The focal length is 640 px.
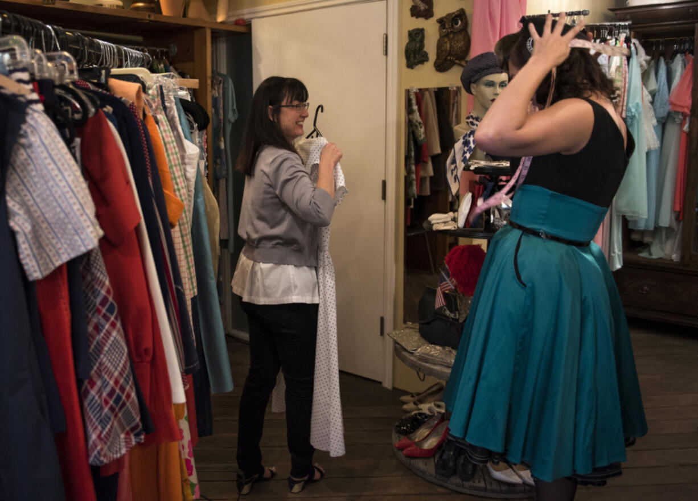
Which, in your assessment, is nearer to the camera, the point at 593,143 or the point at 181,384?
the point at 181,384

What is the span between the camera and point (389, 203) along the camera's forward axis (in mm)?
3148

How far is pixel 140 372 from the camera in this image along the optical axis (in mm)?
1179

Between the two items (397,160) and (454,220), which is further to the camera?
(397,160)

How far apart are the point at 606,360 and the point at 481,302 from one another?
0.33m

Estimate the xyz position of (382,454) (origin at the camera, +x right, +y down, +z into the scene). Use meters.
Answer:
(0.14, 0.84, 2.62)

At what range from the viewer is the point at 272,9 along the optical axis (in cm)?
347

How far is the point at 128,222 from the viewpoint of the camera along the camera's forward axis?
1136 mm

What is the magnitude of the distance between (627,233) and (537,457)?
10.9 feet

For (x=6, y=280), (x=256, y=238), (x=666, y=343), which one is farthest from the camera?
(x=666, y=343)

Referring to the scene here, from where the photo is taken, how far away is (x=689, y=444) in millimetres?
2713

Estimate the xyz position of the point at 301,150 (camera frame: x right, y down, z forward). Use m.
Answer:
(-0.17, -0.36, 2.29)

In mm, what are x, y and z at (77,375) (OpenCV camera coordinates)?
(-466, 214, 1089)

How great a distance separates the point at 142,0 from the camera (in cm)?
322

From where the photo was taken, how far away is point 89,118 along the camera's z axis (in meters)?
1.15

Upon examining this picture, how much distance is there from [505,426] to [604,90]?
0.85m

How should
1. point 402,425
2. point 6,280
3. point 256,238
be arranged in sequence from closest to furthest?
point 6,280 < point 256,238 < point 402,425

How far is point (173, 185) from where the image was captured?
1557 millimetres

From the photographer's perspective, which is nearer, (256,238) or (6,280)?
(6,280)

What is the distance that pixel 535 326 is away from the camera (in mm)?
1536

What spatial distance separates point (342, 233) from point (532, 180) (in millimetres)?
1815

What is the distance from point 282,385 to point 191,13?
2.21 meters

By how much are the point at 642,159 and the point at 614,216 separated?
39 centimetres
